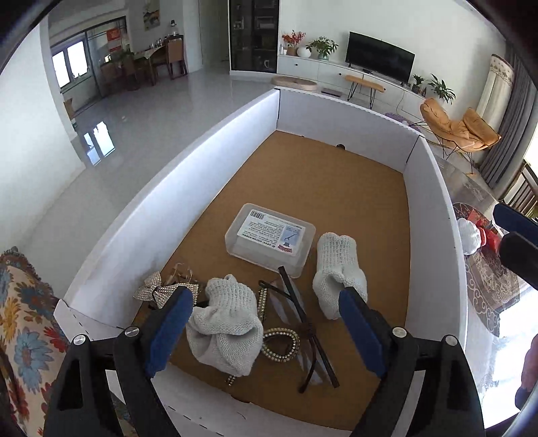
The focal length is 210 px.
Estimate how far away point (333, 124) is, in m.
0.341
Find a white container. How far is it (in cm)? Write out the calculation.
Position in the image: (264, 237)
Opposite edges: (230, 225), (308, 253)
Size in the image = √((308 − 230)² + (253 − 225)²) = 83 px
True size ≈ 9.2 cm
Distance = focal length × true size / size in the image = 210 × 9.2 / 83 = 23.3 cm
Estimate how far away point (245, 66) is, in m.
2.376
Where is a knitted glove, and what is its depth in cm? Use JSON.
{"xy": [225, 332], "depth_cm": 13.8}
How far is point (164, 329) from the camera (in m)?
0.071
